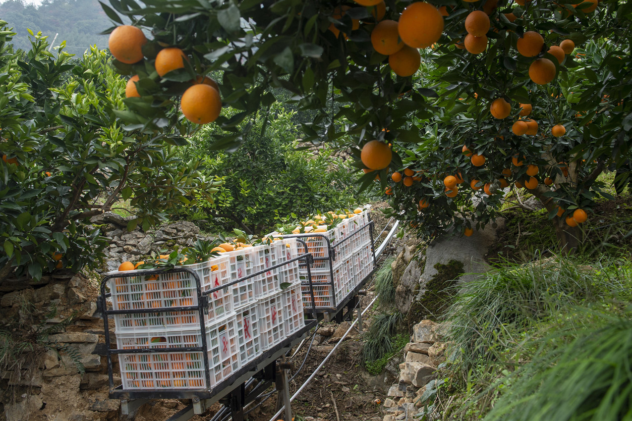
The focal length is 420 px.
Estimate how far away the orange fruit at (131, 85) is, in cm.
118.8
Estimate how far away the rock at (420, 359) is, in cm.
302.7
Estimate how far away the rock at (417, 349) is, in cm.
314.6
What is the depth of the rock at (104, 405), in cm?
336.9
